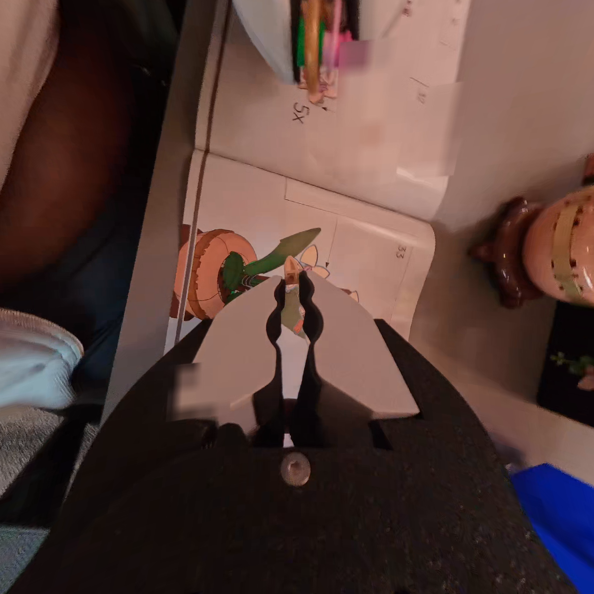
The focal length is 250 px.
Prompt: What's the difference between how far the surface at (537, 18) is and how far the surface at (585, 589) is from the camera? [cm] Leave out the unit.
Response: 8

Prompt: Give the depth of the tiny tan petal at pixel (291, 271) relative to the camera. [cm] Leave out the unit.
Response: 15

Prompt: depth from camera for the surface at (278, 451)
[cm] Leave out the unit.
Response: 5

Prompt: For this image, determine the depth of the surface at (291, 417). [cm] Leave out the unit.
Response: 15

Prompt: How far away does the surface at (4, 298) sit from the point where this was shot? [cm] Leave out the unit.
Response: 14

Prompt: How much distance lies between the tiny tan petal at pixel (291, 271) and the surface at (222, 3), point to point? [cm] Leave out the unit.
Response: 16

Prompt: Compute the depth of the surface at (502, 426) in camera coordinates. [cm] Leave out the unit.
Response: 24

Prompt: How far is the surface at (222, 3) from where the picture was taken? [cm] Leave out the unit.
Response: 14

